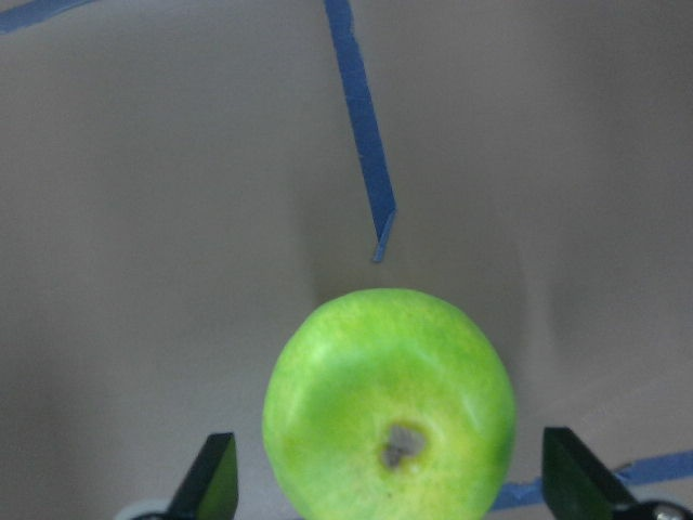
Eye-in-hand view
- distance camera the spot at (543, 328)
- Somewhere near 19.2 centimetres.
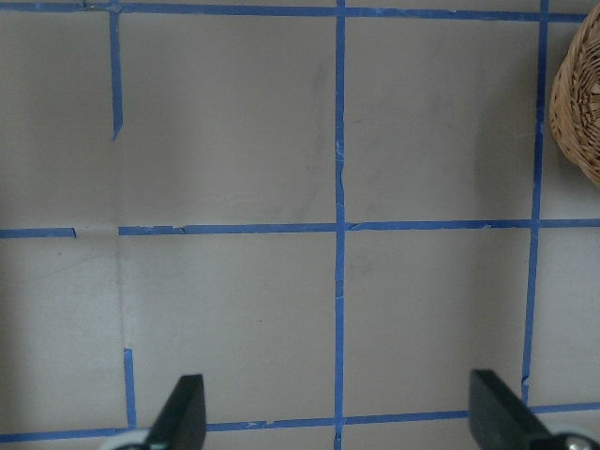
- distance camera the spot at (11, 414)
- Somewhere near 49.9 centimetres.
